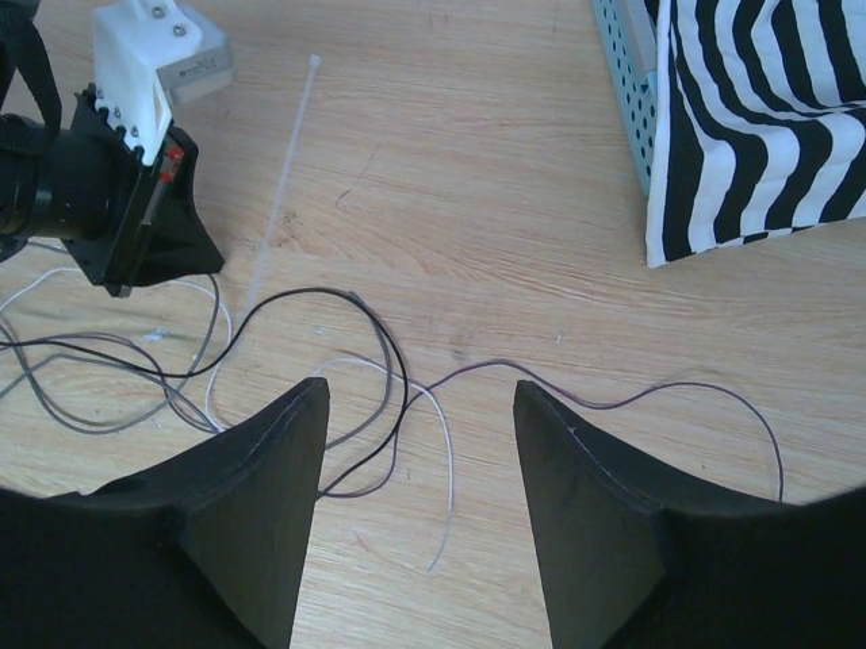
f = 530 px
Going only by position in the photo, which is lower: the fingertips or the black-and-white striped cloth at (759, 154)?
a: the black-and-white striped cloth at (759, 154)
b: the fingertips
b
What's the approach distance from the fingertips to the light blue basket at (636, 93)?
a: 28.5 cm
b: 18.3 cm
a
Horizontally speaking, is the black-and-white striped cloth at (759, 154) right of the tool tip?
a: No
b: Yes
b
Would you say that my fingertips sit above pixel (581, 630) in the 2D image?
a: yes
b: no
a
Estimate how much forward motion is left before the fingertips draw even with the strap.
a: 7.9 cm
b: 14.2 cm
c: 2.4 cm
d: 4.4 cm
b
